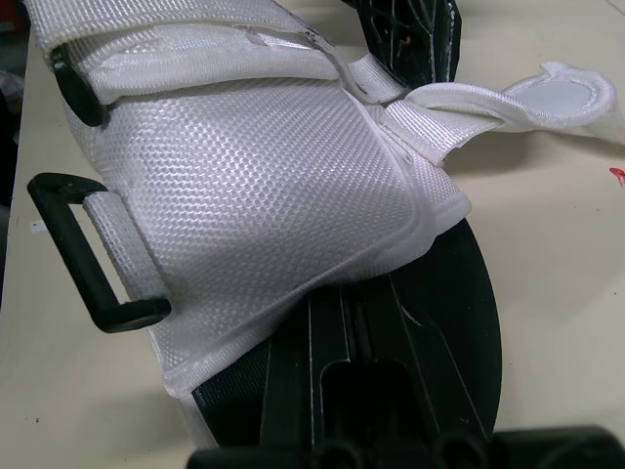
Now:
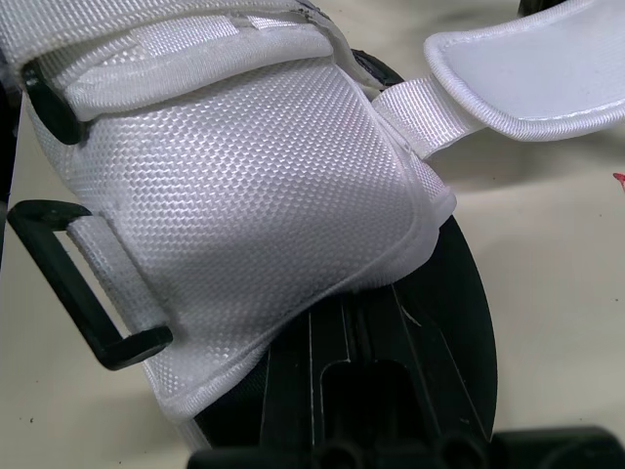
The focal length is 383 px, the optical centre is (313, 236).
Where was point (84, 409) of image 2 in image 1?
[91, 409]
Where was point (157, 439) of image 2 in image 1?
[164, 438]
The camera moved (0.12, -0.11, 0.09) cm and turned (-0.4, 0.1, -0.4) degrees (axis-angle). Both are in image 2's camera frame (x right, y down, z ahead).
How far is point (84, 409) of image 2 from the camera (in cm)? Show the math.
Same point in image 1: (91, 409)
Lens distortion: small
Without the rotation = (91, 409) rotated by (0.4, -0.1, 0.4) degrees = (90, 404)
Disparity in x = 90 - 84 = 6 px, too small to triangulate
Estimated depth ≈ 11.8 cm
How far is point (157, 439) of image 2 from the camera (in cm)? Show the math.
Same point in image 1: (164, 438)
Lens distortion: small
Without the rotation = (164, 438) rotated by (0.4, -0.1, 0.4) degrees = (162, 434)
Disparity in x = 162 - 157 = 5 px, too small to triangulate
Estimated depth ≈ 11.7 cm
